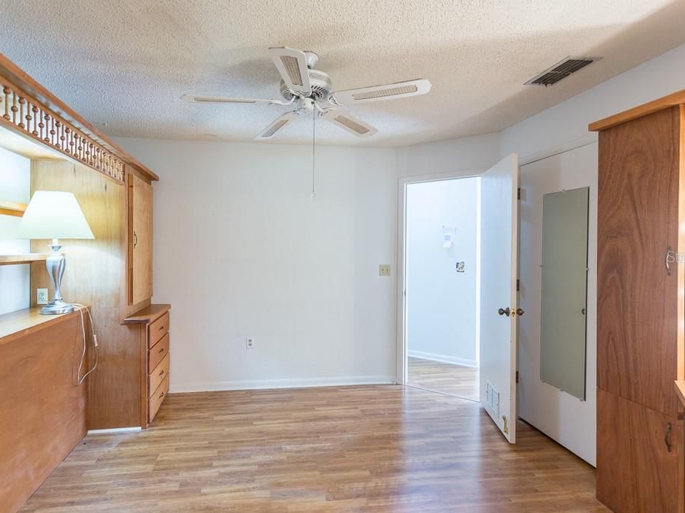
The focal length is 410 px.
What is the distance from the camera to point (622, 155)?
6.60 ft

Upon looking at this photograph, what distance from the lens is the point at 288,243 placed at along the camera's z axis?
162 inches

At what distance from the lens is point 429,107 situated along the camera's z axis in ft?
9.70

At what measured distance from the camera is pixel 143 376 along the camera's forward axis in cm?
309

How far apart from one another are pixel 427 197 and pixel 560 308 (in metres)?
2.71

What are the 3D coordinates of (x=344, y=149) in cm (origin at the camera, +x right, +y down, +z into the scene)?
(2, -109, 415)

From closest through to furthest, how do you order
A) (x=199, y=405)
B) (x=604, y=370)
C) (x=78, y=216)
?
1. (x=604, y=370)
2. (x=78, y=216)
3. (x=199, y=405)

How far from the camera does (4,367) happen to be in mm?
2084

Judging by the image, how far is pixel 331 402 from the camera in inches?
144

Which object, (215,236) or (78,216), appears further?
(215,236)

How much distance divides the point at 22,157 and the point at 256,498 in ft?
8.46

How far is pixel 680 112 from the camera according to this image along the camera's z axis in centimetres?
173

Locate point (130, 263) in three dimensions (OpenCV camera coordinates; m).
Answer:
(-1.60, 0.05, 3.15)

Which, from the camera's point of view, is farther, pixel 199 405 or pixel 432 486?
pixel 199 405

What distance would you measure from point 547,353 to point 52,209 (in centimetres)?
339

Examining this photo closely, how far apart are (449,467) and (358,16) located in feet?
8.35

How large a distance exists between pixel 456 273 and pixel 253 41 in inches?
147

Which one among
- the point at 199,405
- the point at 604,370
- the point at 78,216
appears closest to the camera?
the point at 604,370

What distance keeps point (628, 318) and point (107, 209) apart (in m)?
3.31

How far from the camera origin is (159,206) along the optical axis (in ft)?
12.9

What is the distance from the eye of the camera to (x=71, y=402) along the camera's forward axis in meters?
2.77

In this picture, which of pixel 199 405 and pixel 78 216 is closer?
pixel 78 216

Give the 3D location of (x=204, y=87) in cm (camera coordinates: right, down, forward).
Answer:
(-86, -106, 259)
